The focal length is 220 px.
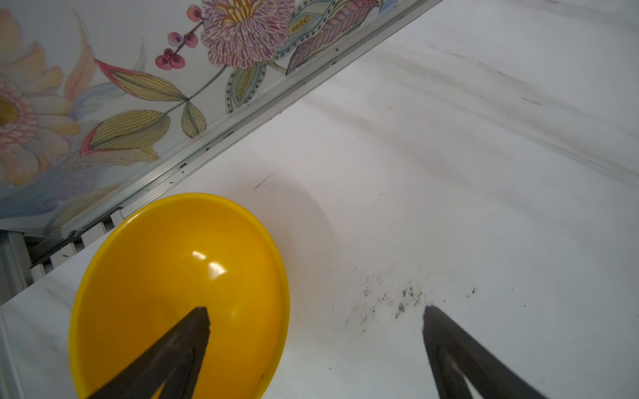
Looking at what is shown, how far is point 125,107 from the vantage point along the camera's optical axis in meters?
0.190

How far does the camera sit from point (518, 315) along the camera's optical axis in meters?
0.156

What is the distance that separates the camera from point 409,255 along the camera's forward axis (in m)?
0.168

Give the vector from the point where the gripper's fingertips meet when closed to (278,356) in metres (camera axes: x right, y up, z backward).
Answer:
(-0.017, -0.022, -0.014)

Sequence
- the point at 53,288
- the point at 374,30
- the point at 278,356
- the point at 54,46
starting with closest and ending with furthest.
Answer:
the point at 278,356 < the point at 54,46 < the point at 53,288 < the point at 374,30

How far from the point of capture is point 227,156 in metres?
0.194

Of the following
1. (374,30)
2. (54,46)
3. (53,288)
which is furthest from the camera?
(374,30)

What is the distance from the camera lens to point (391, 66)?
206 mm

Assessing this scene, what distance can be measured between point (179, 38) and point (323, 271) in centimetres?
20.2

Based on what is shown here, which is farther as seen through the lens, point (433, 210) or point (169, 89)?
point (169, 89)

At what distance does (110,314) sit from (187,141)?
0.561ft

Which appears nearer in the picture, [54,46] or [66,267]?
[54,46]

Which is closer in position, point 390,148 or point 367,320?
point 367,320

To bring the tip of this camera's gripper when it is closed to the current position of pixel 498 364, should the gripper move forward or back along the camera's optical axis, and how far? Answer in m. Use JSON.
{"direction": "back", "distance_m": 0.030}

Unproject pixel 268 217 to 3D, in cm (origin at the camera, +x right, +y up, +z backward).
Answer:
(-3.8, -1.7, -17.9)

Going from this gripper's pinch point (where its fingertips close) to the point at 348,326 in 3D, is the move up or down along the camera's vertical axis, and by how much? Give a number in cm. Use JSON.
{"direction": "down", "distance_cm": 3.7}

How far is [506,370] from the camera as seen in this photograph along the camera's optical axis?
0.205ft

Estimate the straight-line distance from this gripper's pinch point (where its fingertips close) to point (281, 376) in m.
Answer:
0.092

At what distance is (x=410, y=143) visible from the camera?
7.41 inches

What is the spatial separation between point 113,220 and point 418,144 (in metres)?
0.281

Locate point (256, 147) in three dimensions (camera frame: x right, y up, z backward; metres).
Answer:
(-0.052, 0.038, -0.194)

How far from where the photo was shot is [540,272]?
16.1cm

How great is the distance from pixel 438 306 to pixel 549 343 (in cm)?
7.4

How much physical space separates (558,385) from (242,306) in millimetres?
214

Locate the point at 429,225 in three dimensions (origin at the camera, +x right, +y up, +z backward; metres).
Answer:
(0.087, -0.022, -0.173)

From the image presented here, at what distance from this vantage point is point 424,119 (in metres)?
0.193

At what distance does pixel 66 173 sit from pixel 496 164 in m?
0.367
